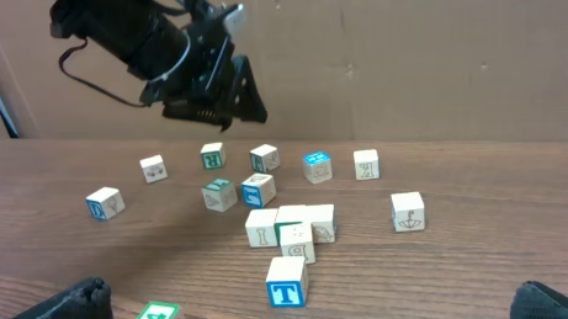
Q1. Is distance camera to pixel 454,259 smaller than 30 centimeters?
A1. no

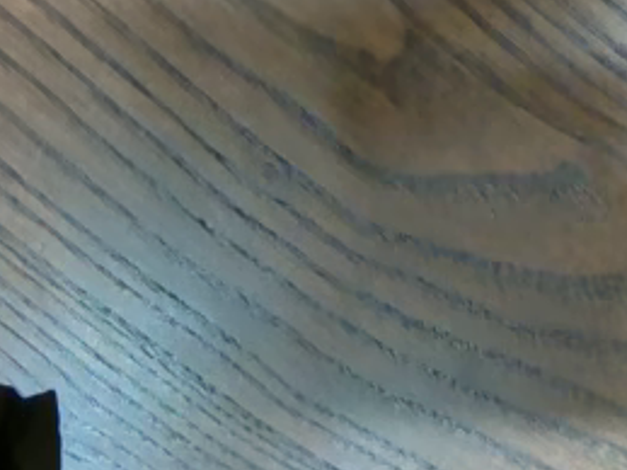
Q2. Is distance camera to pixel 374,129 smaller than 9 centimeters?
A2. no

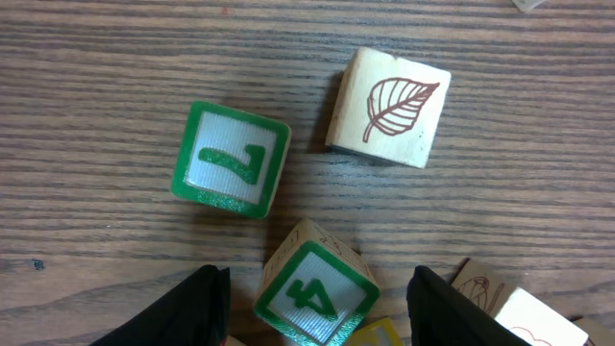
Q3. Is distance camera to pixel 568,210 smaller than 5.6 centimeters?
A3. no

